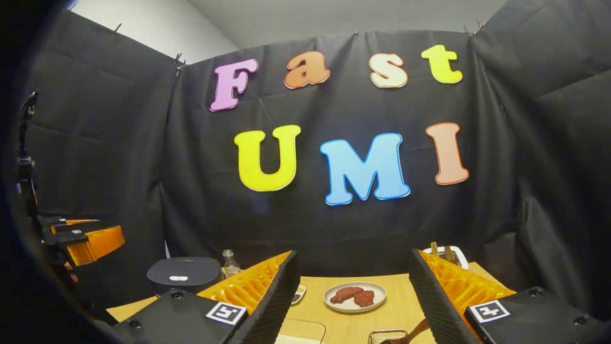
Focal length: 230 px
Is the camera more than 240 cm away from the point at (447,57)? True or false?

False.

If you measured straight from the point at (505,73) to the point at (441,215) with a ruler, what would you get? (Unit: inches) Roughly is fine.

35 in.

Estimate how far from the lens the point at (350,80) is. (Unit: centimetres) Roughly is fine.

107 cm.

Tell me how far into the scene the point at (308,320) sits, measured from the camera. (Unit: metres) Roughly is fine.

0.54 m.

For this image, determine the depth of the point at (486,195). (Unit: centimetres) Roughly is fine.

83 cm.

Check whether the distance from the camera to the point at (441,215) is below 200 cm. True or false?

True.

